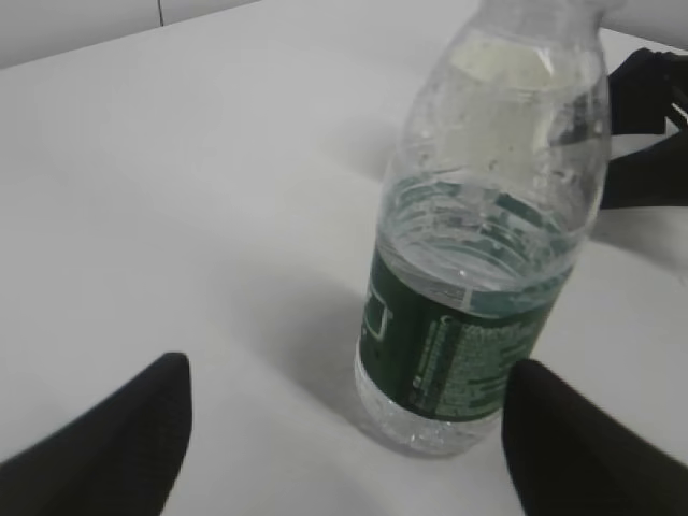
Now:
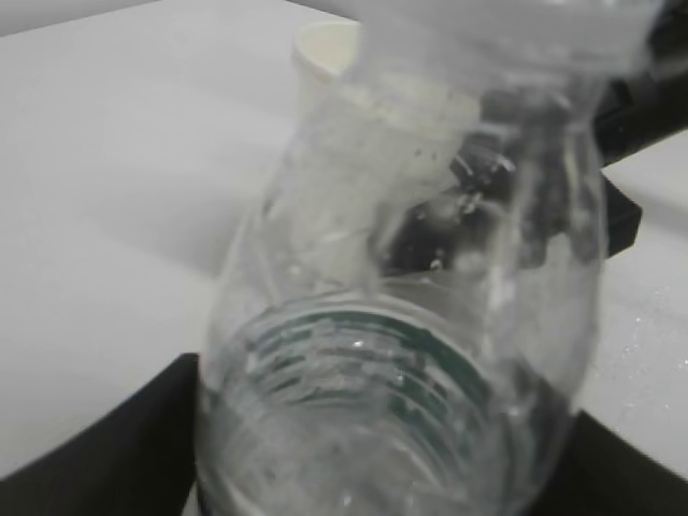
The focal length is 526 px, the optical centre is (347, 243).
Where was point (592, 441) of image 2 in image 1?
on the gripper
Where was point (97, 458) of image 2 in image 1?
on the gripper
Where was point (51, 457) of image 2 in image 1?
on the gripper
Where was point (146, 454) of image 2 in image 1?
on the gripper
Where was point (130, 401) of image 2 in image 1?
on the gripper
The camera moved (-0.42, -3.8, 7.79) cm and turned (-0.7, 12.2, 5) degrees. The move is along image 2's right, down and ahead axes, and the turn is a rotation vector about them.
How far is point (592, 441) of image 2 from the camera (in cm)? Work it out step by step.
Same point in image 1: it moves with the camera, so can't triangulate
Estimated depth ≈ 8.5 cm
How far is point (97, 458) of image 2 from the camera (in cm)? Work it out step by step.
Same point in image 1: it moves with the camera, so can't triangulate
Estimated depth ≈ 7.6 cm
